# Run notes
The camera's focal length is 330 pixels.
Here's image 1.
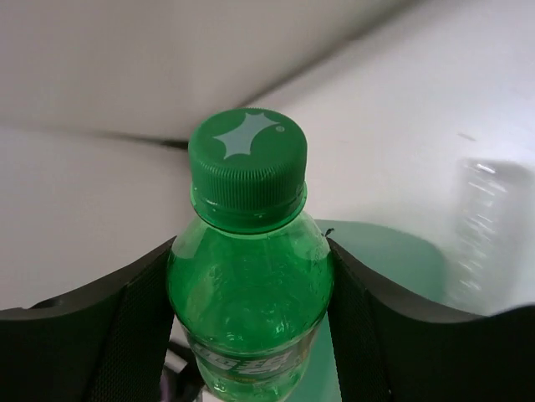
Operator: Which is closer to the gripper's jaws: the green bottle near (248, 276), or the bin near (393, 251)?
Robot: That would be the green bottle.
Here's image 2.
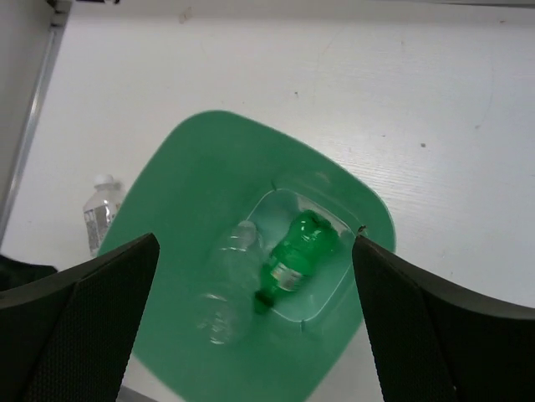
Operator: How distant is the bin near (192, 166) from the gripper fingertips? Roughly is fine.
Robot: Estimated at 18 cm.
